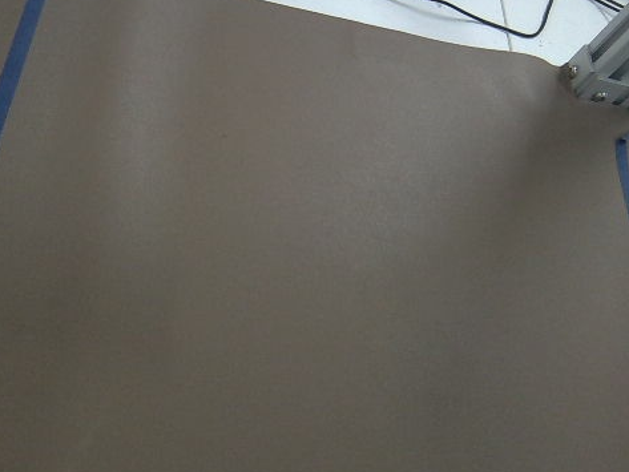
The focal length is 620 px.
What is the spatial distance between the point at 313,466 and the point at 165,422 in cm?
7.0

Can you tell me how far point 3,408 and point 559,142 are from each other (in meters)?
0.37

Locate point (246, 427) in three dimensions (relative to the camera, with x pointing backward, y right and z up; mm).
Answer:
(-288, -31, -88)

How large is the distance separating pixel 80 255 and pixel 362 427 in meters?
0.16

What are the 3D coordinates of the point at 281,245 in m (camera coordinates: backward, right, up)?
(-0.335, -0.018, -0.005)

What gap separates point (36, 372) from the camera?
27.2 cm

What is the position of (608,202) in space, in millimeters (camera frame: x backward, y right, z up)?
(-419, 196, 22)

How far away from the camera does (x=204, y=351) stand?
29.8cm

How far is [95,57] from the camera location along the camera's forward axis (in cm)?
35.3

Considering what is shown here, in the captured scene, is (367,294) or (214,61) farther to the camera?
(214,61)

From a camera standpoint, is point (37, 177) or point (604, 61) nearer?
point (37, 177)

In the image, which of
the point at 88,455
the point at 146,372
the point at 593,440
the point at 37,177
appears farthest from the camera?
the point at 593,440

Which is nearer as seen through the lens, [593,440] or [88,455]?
[88,455]

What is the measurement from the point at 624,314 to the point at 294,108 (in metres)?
0.23

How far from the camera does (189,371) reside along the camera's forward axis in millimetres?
292

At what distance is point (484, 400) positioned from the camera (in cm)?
32.9

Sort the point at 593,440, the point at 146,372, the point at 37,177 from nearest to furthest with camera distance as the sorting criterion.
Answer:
1. the point at 146,372
2. the point at 37,177
3. the point at 593,440

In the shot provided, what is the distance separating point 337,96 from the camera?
393 mm

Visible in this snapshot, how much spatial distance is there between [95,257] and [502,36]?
494 mm

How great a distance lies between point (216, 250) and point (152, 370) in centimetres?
6.9

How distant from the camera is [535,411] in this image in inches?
13.16

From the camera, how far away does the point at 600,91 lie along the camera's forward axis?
17.44 inches

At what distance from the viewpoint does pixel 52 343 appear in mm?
279
